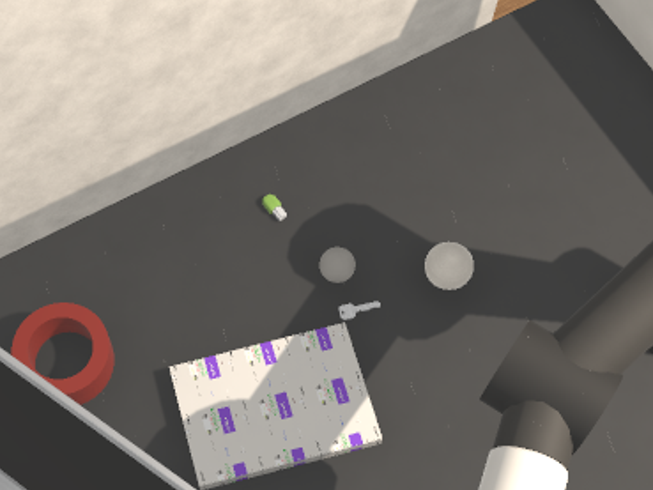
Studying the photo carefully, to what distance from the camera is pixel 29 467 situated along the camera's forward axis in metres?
1.216

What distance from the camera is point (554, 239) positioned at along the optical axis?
1.437 m

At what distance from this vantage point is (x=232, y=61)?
1.594 meters

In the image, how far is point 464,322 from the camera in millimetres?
1384

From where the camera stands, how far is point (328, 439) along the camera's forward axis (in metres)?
1.293

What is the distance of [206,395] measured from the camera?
4.288 ft

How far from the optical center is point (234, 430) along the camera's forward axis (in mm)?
1291
